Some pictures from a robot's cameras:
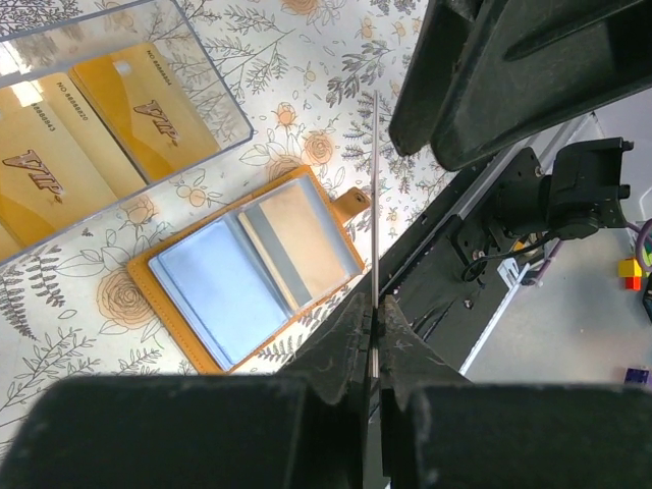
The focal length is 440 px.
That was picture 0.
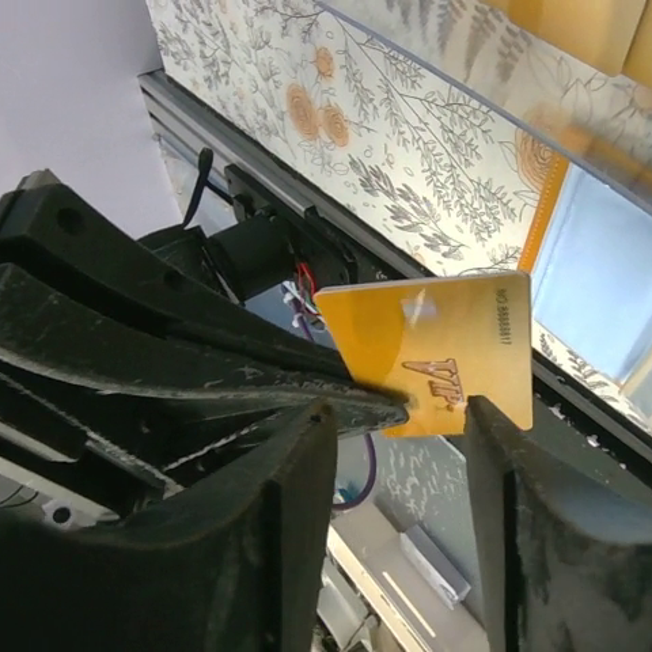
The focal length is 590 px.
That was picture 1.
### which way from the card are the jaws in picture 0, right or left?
Right.

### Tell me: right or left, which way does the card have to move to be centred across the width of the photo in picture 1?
Left.

